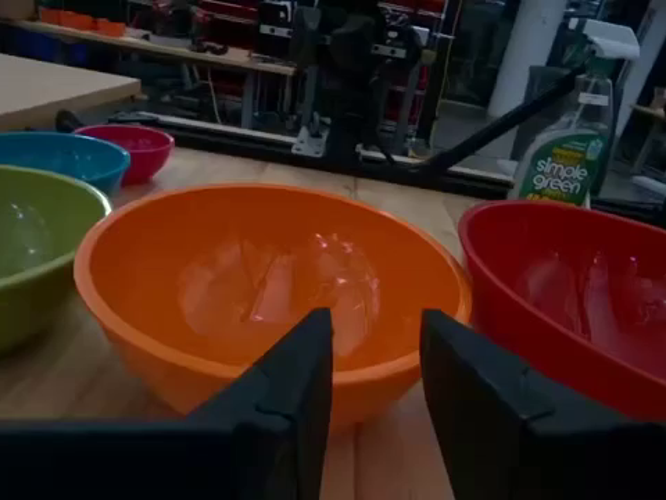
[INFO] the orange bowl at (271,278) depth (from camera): 351 mm
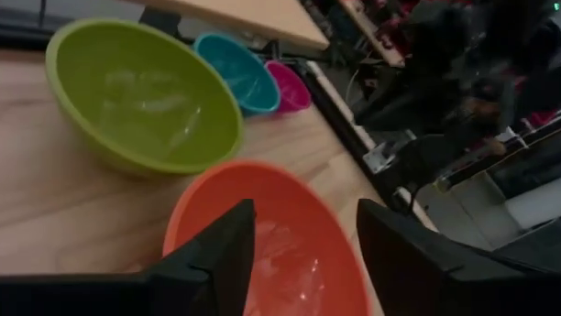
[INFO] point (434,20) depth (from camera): 279 mm
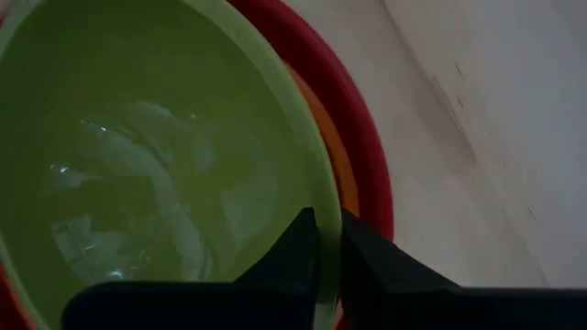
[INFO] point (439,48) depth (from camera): 223 mm
